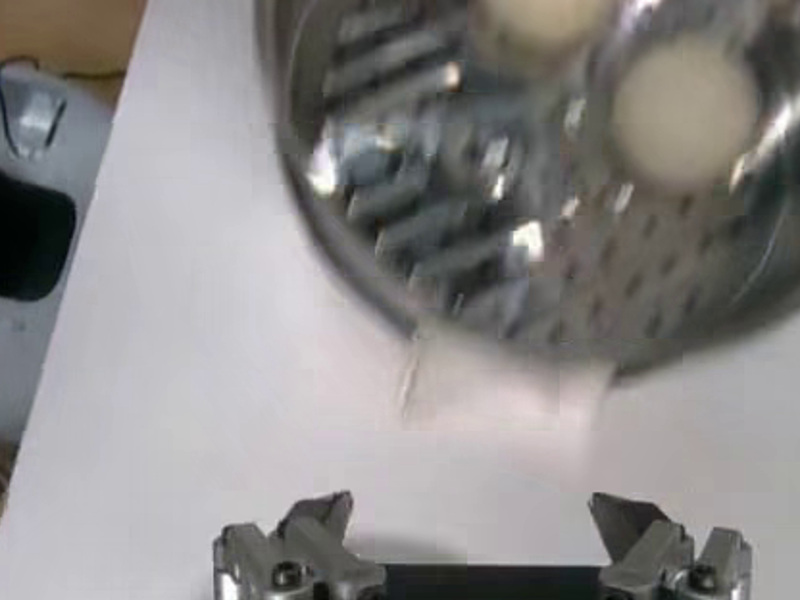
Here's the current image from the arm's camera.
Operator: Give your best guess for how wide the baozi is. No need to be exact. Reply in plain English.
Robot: Looks like 71 millimetres.
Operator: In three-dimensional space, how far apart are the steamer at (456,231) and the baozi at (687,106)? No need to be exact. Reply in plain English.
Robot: Somewhere around 128 millimetres.
